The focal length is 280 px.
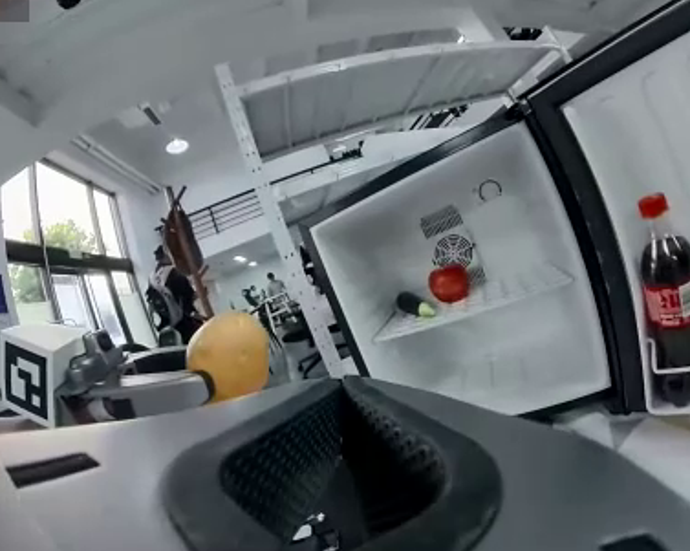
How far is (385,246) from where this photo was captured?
634mm

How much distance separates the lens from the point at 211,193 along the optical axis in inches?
217.28

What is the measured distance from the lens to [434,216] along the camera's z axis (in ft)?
1.880

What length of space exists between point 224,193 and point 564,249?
6239 mm

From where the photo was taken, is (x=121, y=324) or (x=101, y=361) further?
(x=121, y=324)

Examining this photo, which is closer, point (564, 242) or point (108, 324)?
point (564, 242)

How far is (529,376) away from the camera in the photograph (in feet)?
1.466

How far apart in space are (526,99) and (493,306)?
302 millimetres

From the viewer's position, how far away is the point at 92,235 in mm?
3913

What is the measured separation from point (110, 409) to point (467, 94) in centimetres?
209.8

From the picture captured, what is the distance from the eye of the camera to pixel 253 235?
5462 mm

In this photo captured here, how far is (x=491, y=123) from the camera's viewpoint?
0.316 metres

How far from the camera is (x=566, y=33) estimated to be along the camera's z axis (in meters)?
2.026

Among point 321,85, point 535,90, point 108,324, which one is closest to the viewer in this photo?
point 535,90

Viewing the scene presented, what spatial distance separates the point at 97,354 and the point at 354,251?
1.511 ft

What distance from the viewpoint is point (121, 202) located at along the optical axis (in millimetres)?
4803

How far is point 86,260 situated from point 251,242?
10.104 ft

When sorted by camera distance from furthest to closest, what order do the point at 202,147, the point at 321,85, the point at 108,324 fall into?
1. the point at 202,147
2. the point at 108,324
3. the point at 321,85

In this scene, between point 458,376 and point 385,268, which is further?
point 385,268

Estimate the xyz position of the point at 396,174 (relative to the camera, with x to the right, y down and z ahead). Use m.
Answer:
(0.077, -0.149, 0.391)

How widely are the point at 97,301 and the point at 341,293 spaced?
17.163ft

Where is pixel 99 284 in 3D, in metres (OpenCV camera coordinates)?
(-4.223, 0.275, 3.874)

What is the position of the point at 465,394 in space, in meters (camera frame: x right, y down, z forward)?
(0.229, 0.232, 0.495)
